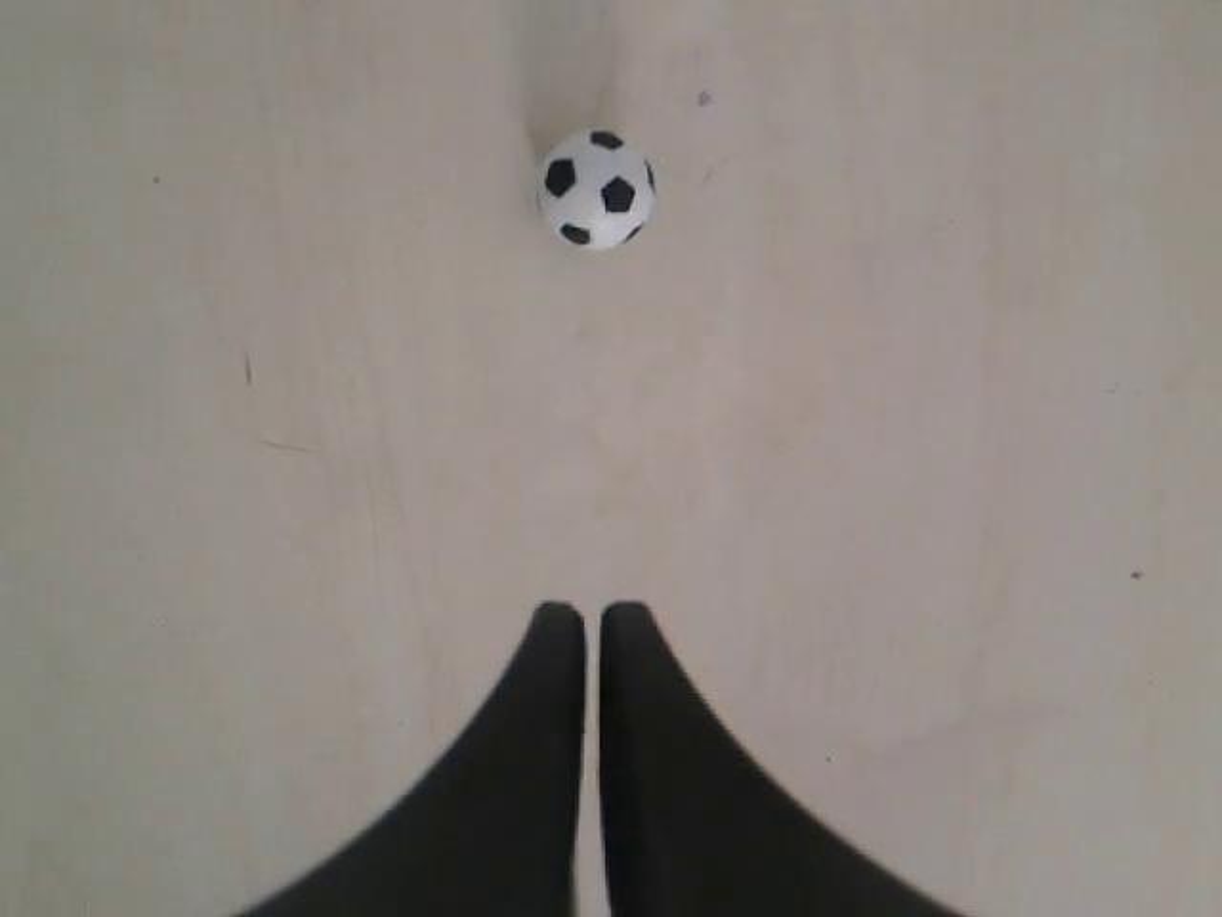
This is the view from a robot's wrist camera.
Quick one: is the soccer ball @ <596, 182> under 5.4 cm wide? yep
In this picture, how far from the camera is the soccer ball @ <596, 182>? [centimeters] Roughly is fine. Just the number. 26
